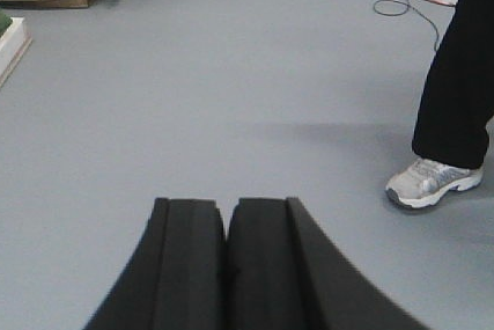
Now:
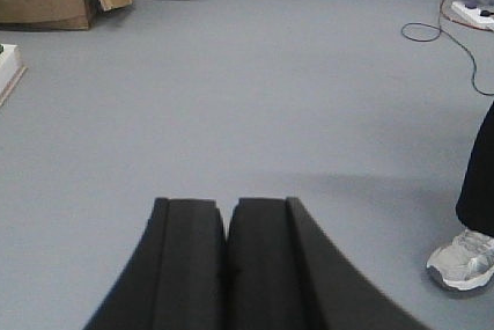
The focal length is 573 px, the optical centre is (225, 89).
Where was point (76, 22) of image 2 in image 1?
[77, 0]
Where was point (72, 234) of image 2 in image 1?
[82, 171]
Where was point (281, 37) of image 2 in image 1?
[264, 13]
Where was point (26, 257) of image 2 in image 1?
[43, 188]
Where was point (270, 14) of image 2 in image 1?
out of view
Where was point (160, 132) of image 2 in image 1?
[156, 91]
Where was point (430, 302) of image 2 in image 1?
[388, 217]
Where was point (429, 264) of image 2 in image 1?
[388, 187]
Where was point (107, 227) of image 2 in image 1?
[112, 165]
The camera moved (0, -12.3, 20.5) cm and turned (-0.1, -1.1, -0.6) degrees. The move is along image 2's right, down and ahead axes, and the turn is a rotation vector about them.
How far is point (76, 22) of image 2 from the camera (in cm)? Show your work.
Same point in image 1: (77, 0)
Lens distortion: small
Corrected for the turn = (77, 0) rotated by (0.1, 1.1, 0.6) degrees = (90, -2)
Disparity in y = -2 − 22 = -24 px
Pixels from centre = -2 − 89 = -91 px
Depth = (focal length × move down − pixels from centre × move ahead) / disparity = (573 × (-12.3) − (-91) × 20.5) / (-24) = (-7047.9 − (-1865.5)) / (-24) = -5182.4 / (-24) = 215.9 cm
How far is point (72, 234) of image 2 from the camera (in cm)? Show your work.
Same point in image 1: (82, 171)
Lens distortion: small
Corrected for the turn = (82, 171) rotated by (0.1, 1.1, 0.6) degrees = (93, 168)
Disparity in y = 168 − 234 = -66 px
Pixels from centre = 168 − 89 = 79 px
Depth = (focal length × move down − pixels from centre × move ahead) / disparity = (573 × (-12.3) − 79 × 20.5) / (-66) = (-7047.9 − 1619.5) / (-66) = -8667.4 / (-66) = 131.3 cm
